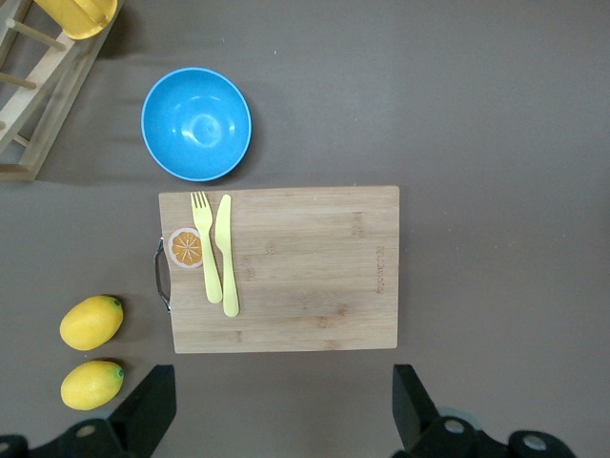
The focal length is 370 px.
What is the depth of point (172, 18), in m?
0.479
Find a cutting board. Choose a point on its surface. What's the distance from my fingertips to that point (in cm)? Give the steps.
Where the fingertips would meet: at (284, 372), depth ≈ 16.4 cm
Cutting board: at (305, 277), depth ≈ 52.4 cm
Ahead = object depth - fingertip depth = 52.4 - 16.4 = 36.0 cm
Right of the fingertips ≈ 0.7 cm
Down from the fingertips ≈ 0.0 cm
Total distance = √(ahead² + right² + down²) = √(36.0² + 0.7² + 0.0²) = 36.0 cm
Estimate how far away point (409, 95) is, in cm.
49.4
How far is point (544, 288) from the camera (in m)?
0.539
